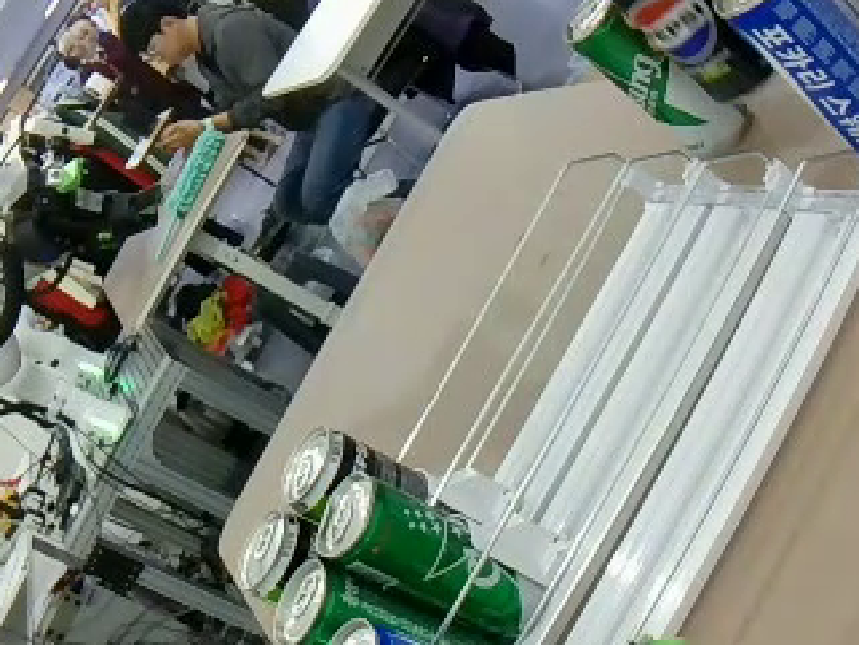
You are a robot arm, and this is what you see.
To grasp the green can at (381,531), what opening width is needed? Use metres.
around 0.047 metres

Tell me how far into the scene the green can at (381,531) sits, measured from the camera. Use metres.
around 0.501 metres

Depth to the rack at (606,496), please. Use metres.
around 0.566 metres

